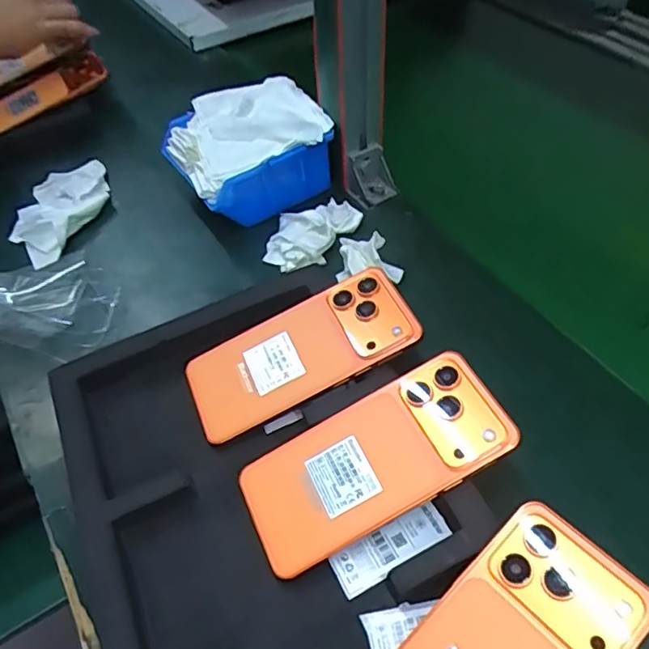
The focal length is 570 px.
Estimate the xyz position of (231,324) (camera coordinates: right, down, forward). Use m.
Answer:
(-0.071, 0.000, 0.436)

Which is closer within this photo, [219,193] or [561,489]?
[561,489]

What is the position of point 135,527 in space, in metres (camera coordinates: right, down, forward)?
(-0.114, 0.123, 0.346)

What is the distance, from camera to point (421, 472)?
13.26 inches

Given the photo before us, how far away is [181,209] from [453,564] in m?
0.40

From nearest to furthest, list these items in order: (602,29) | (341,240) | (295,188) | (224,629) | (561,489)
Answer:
1. (224,629)
2. (561,489)
3. (341,240)
4. (295,188)
5. (602,29)

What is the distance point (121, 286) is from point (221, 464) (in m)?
0.21

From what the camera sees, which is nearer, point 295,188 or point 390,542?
point 390,542

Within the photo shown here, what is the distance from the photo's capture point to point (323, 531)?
33.4cm

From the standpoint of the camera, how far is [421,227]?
20.37 inches

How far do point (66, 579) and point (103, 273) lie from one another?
25.8cm

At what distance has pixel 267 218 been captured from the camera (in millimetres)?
539

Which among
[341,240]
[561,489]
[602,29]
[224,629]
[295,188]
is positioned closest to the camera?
[224,629]

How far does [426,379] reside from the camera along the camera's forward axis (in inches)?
14.36

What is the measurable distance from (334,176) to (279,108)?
0.08m

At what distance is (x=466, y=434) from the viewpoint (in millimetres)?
340

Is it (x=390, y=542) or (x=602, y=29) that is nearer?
(x=390, y=542)

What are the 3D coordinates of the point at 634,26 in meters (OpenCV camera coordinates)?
(0.395, -0.381, 0.728)

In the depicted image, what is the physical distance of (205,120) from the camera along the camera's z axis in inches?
20.81

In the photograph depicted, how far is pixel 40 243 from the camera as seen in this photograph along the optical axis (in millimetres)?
540

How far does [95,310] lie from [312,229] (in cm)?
19.8

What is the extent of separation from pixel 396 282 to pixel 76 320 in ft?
0.89

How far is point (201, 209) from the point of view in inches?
20.73
